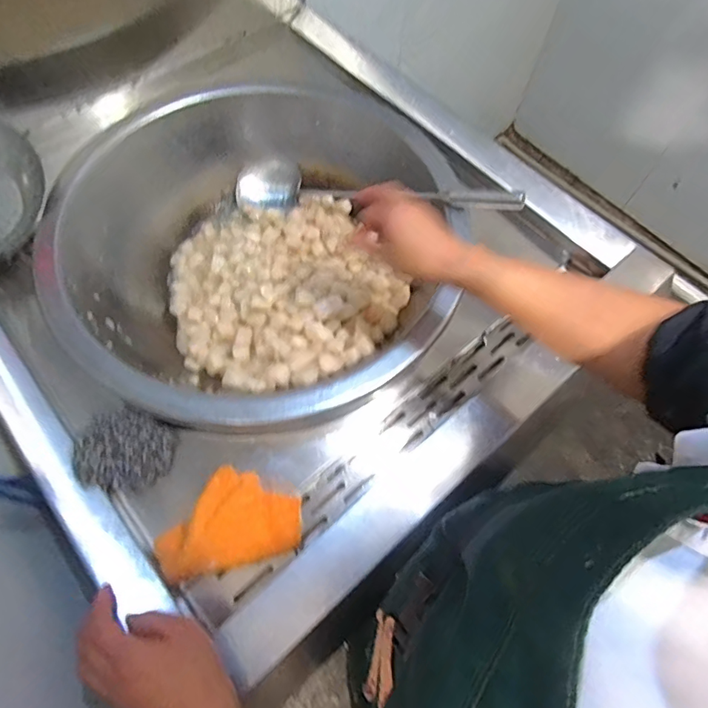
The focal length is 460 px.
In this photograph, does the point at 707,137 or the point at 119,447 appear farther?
the point at 707,137

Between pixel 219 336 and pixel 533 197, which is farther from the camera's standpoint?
pixel 533 197

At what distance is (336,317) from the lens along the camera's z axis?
0.657m

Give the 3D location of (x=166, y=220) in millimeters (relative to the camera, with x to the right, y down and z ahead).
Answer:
(-307, -217, 756)

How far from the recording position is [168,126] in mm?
750

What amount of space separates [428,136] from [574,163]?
4.840 ft

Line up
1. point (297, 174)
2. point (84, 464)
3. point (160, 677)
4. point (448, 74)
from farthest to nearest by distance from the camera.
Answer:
point (448, 74) > point (297, 174) > point (84, 464) > point (160, 677)

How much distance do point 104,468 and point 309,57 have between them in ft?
2.646

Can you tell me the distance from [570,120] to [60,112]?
1.772 metres

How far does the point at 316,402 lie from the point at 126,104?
2.140 feet

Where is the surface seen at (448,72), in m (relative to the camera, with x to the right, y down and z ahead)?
(0.382, -1.135, 1.863)

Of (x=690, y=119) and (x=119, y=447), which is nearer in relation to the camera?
(x=119, y=447)

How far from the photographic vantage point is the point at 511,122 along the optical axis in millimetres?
1968

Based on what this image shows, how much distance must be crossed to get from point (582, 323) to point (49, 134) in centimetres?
85.3

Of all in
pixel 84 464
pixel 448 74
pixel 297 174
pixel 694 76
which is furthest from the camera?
pixel 448 74

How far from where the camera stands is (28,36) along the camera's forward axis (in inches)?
33.21

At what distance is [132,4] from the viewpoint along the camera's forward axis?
86.0cm

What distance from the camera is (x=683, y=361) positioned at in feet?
1.078

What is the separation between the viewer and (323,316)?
0.649 metres

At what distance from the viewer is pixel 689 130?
5.003 ft

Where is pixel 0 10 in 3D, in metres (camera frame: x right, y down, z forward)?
(-0.617, -0.602, 0.809)

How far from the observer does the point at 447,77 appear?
188.3 cm

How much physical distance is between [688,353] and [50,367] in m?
0.771
